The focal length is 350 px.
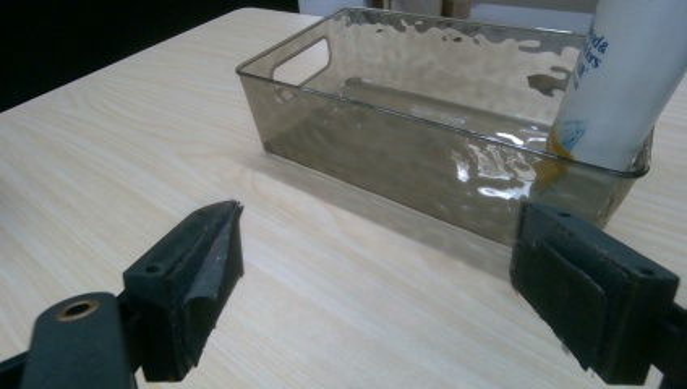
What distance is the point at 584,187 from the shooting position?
0.164 meters

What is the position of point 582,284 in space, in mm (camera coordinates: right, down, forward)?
(50, 19, 72)

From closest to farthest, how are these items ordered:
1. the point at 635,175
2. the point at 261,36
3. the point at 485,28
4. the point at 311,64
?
the point at 635,175 → the point at 485,28 → the point at 311,64 → the point at 261,36

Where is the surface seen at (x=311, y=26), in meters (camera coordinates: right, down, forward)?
(-0.028, -0.151, 0.316)

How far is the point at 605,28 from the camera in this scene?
0.453 ft

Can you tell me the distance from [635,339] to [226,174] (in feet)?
0.941

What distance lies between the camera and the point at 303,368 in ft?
0.597

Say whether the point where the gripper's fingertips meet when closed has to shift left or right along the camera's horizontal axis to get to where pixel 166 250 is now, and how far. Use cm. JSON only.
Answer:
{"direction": "left", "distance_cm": 4.4}

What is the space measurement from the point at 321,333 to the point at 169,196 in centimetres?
17.7

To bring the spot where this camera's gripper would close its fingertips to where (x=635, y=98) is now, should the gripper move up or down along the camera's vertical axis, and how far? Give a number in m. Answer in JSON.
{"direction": "up", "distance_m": 0.045}

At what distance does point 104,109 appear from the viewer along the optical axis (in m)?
0.412

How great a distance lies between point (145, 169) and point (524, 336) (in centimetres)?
32.2

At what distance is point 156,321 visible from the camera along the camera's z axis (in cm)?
6.5

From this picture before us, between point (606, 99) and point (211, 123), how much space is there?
1.083ft

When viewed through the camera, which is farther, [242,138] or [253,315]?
[242,138]

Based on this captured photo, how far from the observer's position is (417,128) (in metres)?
0.199

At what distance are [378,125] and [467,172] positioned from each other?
59mm

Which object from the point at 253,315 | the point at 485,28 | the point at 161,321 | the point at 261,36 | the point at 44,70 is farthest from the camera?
the point at 44,70

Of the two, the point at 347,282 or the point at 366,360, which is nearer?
the point at 366,360

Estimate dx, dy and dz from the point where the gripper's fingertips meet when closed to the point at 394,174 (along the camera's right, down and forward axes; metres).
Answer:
(0.026, -0.020, 0.124)

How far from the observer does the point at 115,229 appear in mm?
268

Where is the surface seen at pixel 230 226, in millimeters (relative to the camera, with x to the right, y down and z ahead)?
(-28, 8, 88)

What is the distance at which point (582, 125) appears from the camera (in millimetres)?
159

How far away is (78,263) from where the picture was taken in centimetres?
24.8

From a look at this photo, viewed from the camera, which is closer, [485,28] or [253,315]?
[253,315]

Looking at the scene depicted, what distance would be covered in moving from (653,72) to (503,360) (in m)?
0.141

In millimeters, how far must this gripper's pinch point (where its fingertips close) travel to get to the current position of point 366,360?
106
